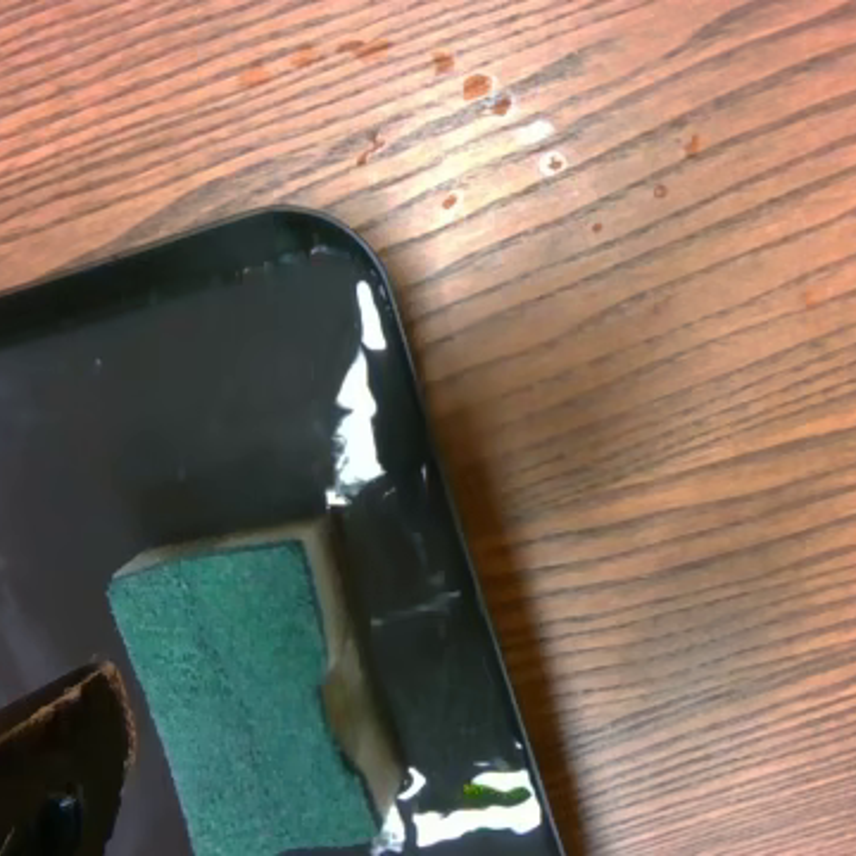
In the camera's view, shifting the gripper which way, right or left, would narrow the sideways gap to the green sponge?
1) left
2) right
1)

If the camera were rotated 180 degrees about its viewing axis, would the green sponge appear to the left of the gripper?
1) no
2) yes
1)

Viewed in portrait after an anticlockwise quarter-turn, does the glossy black tray seen at (x=165, y=400) lie toward the bottom or top?
1) bottom
2) top
1)

